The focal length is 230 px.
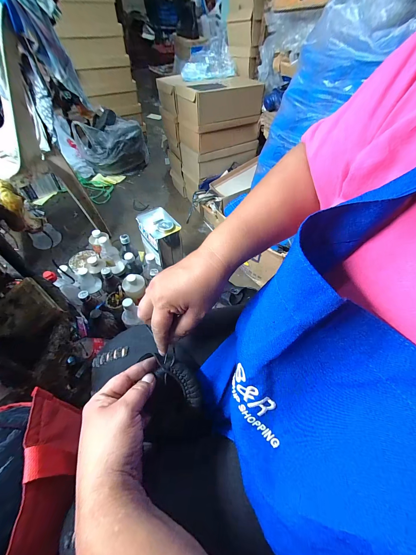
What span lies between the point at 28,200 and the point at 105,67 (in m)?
0.869

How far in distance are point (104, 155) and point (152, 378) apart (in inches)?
54.87

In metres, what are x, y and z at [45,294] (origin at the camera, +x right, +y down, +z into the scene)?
(-0.354, 0.037, 0.492)

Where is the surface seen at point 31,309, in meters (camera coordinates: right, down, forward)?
(-0.366, 0.066, 0.469)

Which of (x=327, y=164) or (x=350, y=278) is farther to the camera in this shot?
(x=327, y=164)

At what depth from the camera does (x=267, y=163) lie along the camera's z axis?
75.6 centimetres

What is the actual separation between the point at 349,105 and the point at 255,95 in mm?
906

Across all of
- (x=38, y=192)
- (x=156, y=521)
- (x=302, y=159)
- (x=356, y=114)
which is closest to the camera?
(x=156, y=521)

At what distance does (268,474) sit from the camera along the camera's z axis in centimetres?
15.8

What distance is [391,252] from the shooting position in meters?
0.136

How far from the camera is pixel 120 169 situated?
1373mm

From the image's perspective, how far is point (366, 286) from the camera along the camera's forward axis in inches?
5.53

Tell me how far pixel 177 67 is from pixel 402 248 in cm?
269.6

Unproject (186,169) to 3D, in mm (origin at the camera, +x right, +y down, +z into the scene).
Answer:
(-102, -519, 1090)

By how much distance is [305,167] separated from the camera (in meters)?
0.260

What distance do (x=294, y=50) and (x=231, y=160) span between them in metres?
0.403

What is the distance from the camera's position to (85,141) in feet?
4.249

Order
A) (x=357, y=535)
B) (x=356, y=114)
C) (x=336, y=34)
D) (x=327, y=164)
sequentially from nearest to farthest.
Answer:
(x=357, y=535), (x=356, y=114), (x=327, y=164), (x=336, y=34)

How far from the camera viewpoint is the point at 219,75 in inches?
38.53

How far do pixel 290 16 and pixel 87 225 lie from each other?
1074mm

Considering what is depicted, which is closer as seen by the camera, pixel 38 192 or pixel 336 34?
pixel 336 34

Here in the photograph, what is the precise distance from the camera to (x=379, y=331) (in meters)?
0.128

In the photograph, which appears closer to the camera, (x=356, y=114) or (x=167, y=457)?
(x=356, y=114)
